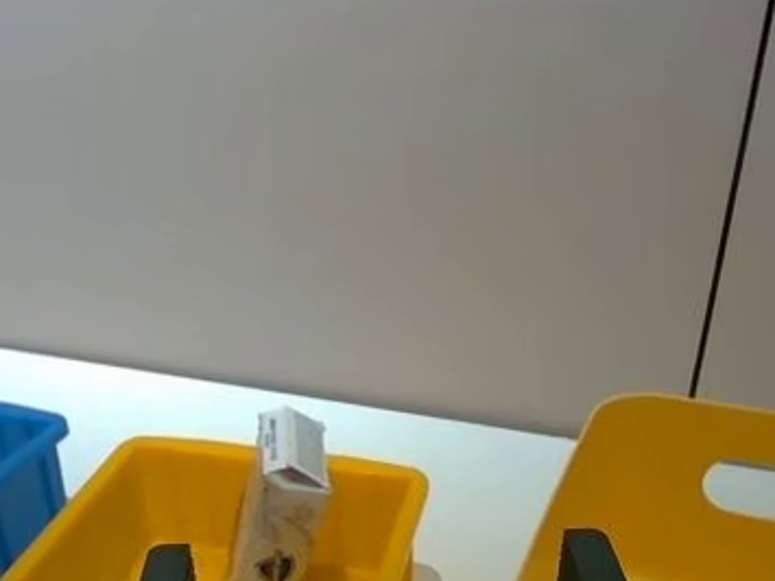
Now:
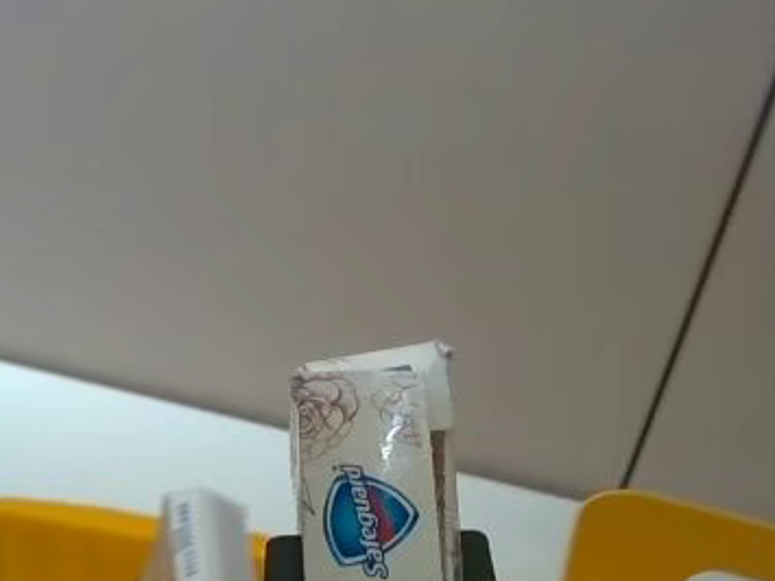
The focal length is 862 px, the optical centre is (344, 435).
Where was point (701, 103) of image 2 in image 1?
[690, 76]
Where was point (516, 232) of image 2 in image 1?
[550, 207]
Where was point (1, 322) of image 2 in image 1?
[140, 334]
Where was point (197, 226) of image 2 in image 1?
[290, 234]
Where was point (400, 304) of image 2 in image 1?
[461, 282]
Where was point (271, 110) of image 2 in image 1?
[340, 131]
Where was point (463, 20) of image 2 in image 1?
[484, 37]
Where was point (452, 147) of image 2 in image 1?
[488, 142]
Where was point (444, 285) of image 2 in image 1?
[496, 261]
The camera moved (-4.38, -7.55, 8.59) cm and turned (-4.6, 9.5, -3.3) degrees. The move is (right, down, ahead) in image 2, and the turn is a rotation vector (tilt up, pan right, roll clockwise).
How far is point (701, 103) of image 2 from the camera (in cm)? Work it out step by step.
In image 1: (690, 76)
Lens distortion: small
Without the rotation = (690, 76) rotated by (4.6, -9.5, 3.3) degrees = (563, 30)
Disparity in x = 563 - 701 = -138 px
Pixels from centre = 563 - 344 = 219 px
Depth = (focal length · move right - pixels from centre · move ahead) / disparity = (862 · (-4.38) - 219 · 8.59) / (-138) = (-3775.56 - 1881.21) / (-138) = -5656.77 / (-138) = 41.0 cm
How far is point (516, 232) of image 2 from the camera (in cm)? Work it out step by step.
In image 1: (550, 207)
Lens distortion: small
Without the rotation = (550, 207) rotated by (4.6, -9.5, 3.3) degrees = (421, 147)
Disparity in x = 421 - 516 = -95 px
Pixels from centre = 421 - 344 = 77 px
Depth = (focal length · move right - pixels from centre · move ahead) / disparity = (862 · (-4.38) - 77 · 8.59) / (-95) = (-3775.56 - 661.43) / (-95) = -4436.99 / (-95) = 46.7 cm
